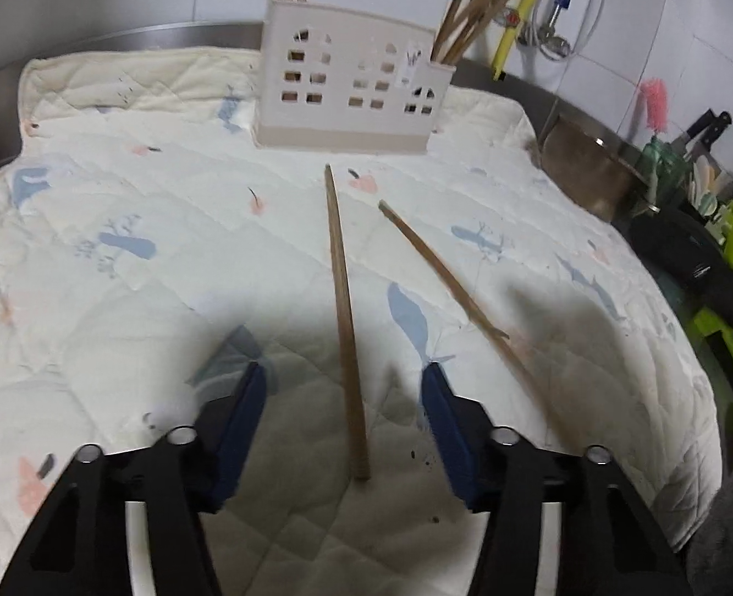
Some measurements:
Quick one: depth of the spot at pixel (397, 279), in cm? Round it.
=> 21 cm.
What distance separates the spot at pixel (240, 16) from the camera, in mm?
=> 266 mm.
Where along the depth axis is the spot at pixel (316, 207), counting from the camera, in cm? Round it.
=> 24 cm.
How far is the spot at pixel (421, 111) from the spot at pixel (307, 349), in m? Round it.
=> 0.28 m.
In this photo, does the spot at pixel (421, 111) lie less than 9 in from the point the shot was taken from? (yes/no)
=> No.
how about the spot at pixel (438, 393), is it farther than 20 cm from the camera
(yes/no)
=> No.
